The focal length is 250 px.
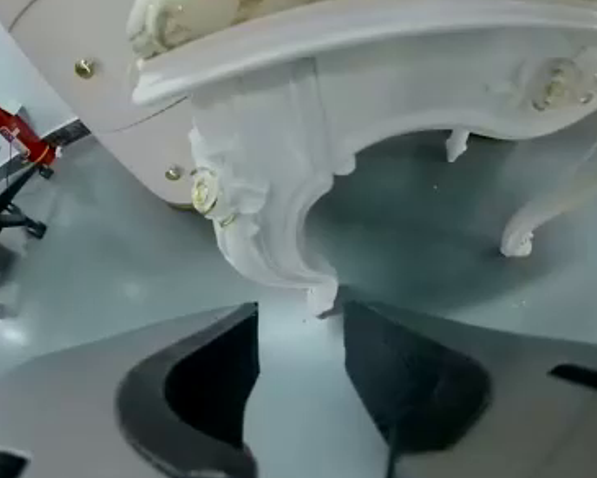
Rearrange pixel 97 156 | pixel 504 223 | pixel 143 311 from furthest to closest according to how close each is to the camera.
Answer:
pixel 97 156
pixel 143 311
pixel 504 223

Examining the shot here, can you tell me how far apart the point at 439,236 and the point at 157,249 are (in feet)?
1.881

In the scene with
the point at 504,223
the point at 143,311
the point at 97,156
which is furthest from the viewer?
the point at 97,156

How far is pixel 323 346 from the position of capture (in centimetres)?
39.1

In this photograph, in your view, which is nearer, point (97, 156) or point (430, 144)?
point (430, 144)

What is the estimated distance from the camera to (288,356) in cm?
39.7

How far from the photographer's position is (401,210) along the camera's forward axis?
17.04 inches

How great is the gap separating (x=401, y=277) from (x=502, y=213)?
0.235 meters

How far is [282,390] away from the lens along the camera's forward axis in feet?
1.248

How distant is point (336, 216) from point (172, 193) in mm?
335

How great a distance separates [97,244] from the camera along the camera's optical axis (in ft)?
1.865

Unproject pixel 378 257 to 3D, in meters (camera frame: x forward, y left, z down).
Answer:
(0.416, -0.136, 0.035)

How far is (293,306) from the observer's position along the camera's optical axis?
0.419 metres

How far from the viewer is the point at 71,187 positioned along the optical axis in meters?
0.701

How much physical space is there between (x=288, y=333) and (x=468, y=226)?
0.361 metres

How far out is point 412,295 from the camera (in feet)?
1.264

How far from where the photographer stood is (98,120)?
0.933 ft

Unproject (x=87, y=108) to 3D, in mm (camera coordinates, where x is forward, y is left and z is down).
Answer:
(260, 312, -174)

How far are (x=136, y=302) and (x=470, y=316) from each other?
0.630 metres

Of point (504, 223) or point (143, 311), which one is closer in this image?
point (504, 223)

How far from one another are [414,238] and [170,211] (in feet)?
1.734

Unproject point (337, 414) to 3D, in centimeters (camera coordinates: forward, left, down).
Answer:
(35.2, -5.8, 27.2)

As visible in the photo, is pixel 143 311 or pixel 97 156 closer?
pixel 143 311
